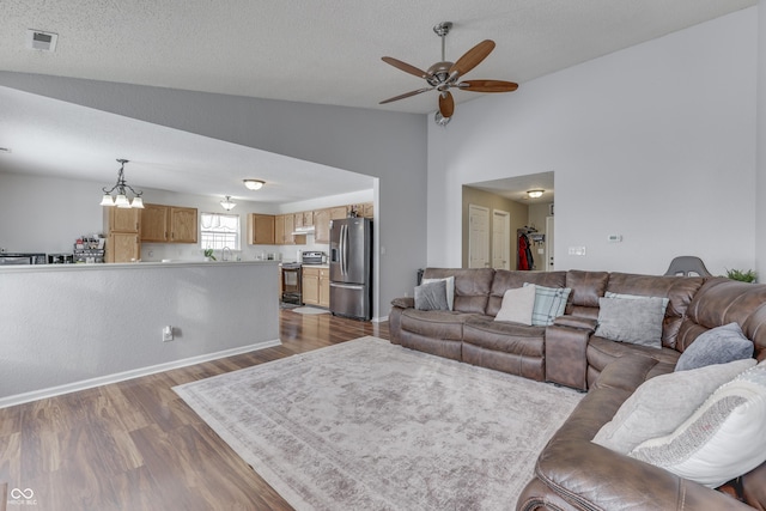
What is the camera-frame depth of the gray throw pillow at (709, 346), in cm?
160.3
